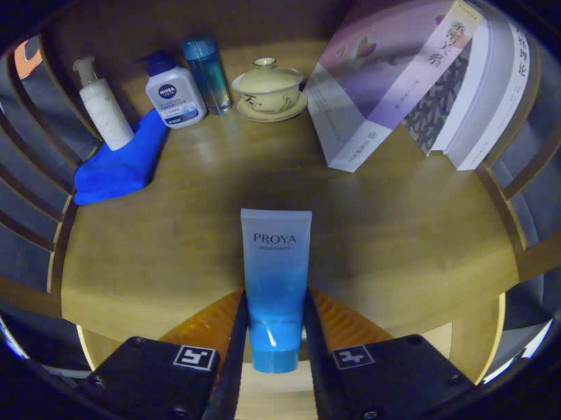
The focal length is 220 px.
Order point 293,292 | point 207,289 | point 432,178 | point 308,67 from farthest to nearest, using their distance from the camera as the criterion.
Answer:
1. point 308,67
2. point 432,178
3. point 207,289
4. point 293,292

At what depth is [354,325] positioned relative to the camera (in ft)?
0.278

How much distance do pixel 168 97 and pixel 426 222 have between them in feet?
0.989

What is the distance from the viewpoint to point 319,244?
15.1 cm

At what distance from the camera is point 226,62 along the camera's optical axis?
0.211 metres

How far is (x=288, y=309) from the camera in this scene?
11.4cm

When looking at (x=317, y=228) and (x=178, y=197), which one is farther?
(x=178, y=197)

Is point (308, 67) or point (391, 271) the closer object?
point (391, 271)

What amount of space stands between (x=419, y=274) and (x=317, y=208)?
0.097m

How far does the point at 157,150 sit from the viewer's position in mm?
221

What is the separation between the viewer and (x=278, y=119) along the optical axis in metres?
0.214

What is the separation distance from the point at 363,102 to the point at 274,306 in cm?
15.9

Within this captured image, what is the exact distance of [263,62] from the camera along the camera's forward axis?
17.2cm

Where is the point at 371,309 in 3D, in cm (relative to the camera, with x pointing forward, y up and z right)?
(12.2, -7.6, 6.0)

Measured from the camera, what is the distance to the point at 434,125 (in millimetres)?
164

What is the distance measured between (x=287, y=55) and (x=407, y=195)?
9.24 inches

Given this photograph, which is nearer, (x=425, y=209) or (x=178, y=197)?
(x=425, y=209)

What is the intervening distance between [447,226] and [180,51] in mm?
344

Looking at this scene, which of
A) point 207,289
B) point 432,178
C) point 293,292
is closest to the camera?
point 293,292

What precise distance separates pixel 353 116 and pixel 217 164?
130mm

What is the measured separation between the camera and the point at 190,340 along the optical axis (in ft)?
0.237

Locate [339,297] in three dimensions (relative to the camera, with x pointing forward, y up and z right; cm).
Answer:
(13.0, -6.6, 3.9)

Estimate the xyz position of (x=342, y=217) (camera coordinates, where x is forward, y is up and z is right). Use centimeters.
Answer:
(15.9, -0.6, 4.5)
